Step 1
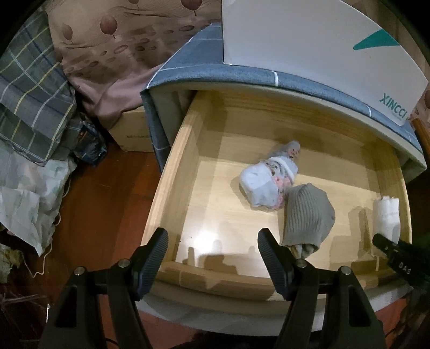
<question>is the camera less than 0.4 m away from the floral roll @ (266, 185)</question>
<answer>Yep.</answer>
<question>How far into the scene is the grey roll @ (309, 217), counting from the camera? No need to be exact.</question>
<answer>0.18 m.</answer>
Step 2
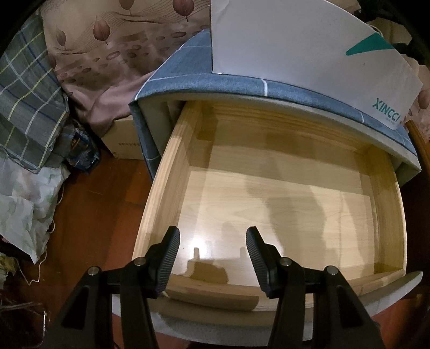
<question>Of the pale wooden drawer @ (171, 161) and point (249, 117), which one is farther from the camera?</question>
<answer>Point (249, 117).</answer>
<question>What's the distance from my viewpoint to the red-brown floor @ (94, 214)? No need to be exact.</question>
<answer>0.57 m.</answer>
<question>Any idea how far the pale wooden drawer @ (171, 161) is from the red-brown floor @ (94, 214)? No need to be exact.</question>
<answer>0.62 m.</answer>
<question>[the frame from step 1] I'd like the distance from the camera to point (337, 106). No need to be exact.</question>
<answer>0.12 m.</answer>
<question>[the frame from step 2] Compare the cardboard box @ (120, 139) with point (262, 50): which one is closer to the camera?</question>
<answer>Point (262, 50).</answer>
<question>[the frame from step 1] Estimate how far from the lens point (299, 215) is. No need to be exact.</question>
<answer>0.19 m.</answer>
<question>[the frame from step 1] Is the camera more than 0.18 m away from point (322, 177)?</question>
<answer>Yep.</answer>
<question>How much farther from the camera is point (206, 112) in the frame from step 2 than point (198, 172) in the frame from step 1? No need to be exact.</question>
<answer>0.04 m.</answer>
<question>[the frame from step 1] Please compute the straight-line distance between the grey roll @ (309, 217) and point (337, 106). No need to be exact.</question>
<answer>0.14 m.</answer>
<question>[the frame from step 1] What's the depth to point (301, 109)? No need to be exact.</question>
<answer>0.26 m.</answer>
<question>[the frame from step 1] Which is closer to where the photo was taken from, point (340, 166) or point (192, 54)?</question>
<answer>Point (192, 54).</answer>
